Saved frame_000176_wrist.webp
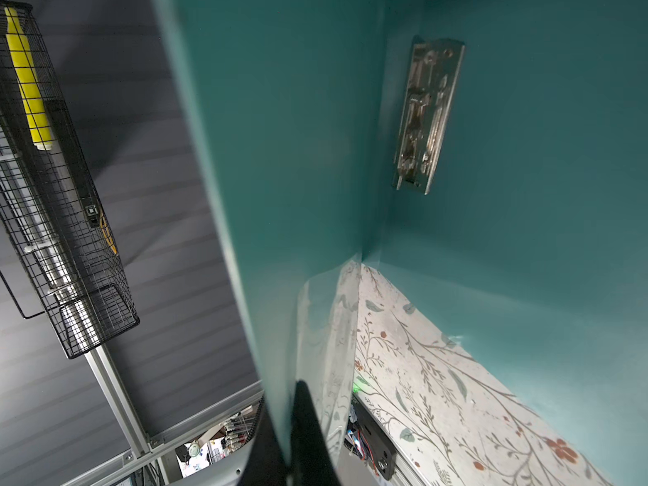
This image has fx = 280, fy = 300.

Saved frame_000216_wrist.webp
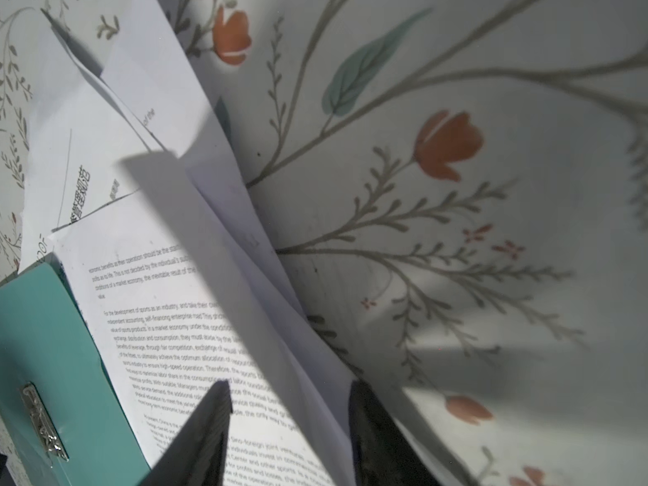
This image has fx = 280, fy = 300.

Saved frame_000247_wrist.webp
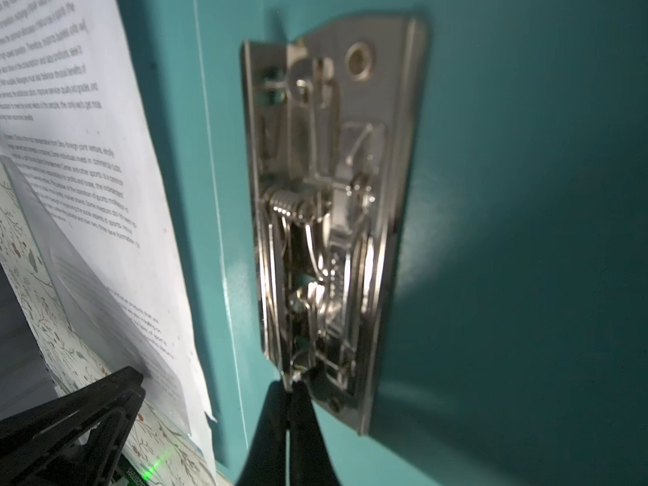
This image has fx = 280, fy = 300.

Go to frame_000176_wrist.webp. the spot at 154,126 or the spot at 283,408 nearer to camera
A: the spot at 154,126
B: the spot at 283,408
B
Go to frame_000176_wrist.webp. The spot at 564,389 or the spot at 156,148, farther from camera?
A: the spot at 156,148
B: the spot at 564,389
A
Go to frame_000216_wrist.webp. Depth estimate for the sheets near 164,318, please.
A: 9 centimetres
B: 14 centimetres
B
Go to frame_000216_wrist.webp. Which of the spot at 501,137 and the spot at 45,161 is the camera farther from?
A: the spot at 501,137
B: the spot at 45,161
B
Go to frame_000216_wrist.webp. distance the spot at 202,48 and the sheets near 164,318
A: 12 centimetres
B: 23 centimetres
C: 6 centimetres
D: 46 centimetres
A
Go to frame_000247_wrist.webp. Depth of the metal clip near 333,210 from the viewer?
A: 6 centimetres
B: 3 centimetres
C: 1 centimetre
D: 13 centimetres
A
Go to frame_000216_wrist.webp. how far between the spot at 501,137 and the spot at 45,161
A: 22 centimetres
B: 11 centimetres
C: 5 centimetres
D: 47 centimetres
A
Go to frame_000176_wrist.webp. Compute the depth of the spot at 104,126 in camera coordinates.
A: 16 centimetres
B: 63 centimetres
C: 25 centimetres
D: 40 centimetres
D
